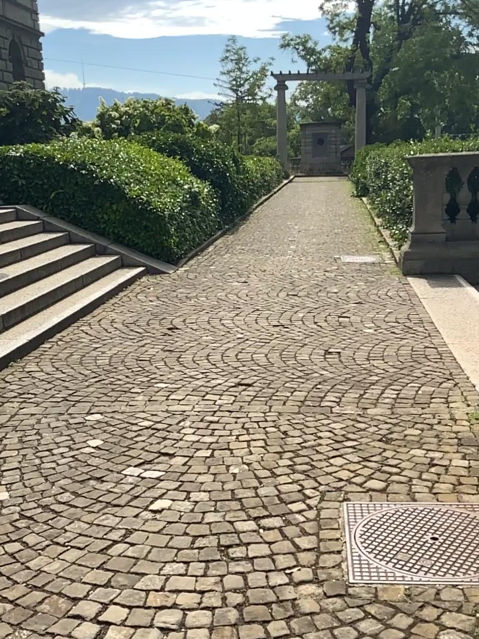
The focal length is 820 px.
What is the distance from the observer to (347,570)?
2920 millimetres

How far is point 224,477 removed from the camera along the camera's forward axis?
377 centimetres

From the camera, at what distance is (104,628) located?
261cm

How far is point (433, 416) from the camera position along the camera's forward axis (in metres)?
4.49

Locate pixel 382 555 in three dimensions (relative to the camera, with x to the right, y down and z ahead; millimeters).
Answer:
(535, 881, 3026)

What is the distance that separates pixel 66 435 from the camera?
4.56m

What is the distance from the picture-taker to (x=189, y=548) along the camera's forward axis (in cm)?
314

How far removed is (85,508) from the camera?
11.6ft

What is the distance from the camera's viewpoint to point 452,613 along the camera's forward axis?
2638 mm

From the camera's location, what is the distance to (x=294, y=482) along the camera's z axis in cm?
370
